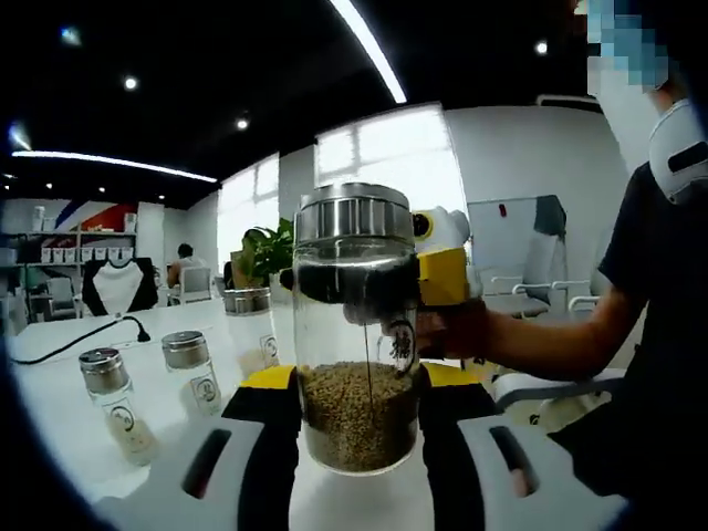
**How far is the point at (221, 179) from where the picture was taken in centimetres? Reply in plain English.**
The point at (221, 179) sits 361 centimetres from the camera.

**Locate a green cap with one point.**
I don't see the green cap anywhere in the frame.

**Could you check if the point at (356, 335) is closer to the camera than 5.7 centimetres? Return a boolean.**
false

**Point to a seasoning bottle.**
(354, 331)

